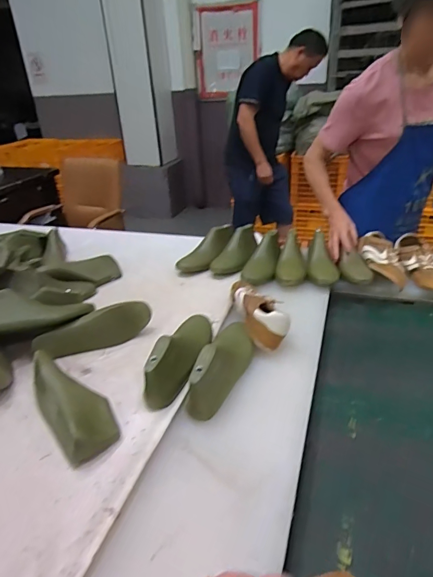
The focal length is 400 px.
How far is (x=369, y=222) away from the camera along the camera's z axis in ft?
4.31

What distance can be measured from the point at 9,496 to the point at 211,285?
0.73m

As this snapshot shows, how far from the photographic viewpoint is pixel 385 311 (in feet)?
3.70

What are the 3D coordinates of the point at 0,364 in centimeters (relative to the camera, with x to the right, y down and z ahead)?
(-45.4, 16.0, 84.0)

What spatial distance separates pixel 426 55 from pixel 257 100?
1194 mm

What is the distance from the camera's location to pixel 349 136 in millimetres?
1238

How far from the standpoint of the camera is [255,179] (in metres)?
2.39

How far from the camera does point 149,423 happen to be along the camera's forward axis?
721 mm

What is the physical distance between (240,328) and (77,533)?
49.0 centimetres

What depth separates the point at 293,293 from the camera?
3.646ft

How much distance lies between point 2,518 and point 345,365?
2.289ft

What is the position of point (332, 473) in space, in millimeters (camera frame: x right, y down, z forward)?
(194, 312, 672)

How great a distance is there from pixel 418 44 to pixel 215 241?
0.78 m

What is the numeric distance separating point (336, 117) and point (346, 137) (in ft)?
0.23

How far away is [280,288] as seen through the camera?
1134 millimetres

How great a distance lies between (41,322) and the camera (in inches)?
34.93

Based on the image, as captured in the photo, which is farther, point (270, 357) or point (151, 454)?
point (270, 357)

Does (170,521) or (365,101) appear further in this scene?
(365,101)

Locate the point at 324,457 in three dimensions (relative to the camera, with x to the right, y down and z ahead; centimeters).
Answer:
(18.9, 29.6, 69.9)

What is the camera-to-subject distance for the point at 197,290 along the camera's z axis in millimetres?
1161

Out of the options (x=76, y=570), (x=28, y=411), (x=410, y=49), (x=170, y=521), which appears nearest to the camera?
(x=76, y=570)

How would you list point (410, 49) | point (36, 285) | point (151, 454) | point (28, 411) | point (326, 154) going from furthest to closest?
point (326, 154) → point (410, 49) → point (36, 285) → point (28, 411) → point (151, 454)

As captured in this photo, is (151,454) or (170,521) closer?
(170,521)
